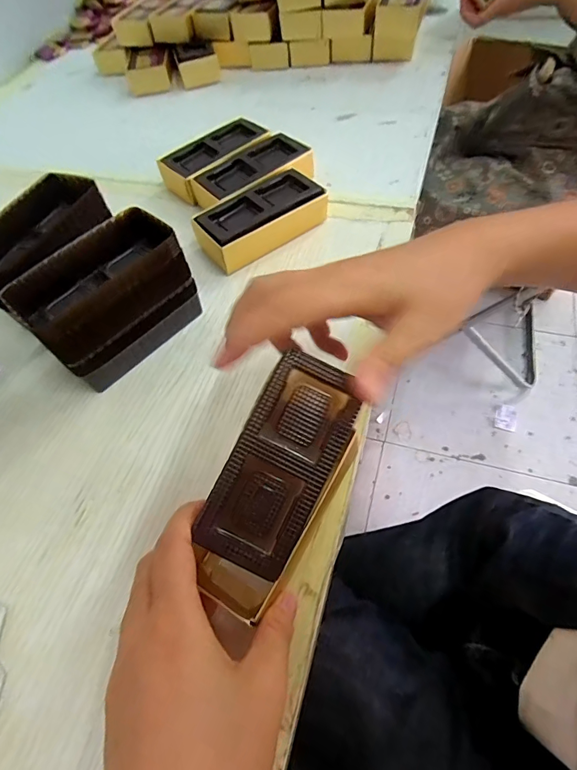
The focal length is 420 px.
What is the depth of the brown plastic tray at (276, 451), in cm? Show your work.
Opposite edges: (332, 366), (232, 563)
Real size: about 11.4 cm
Size in the image = sqrt((332 - 232)^2 + (563 - 366)^2) = 221 px
Distance from the camera = focal length * real size / size in the image = 420 * 11.4 / 221 = 21.7 cm
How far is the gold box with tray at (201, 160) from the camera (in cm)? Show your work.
Opposite edges: (169, 190), (243, 118)
Real size: about 11.5 cm
Size in the image = sqrt((243 - 169)^2 + (190 - 118)^2) = 103 px
Distance from the camera = focal length * real size / size in the image = 420 * 11.5 / 103 = 46.9 cm
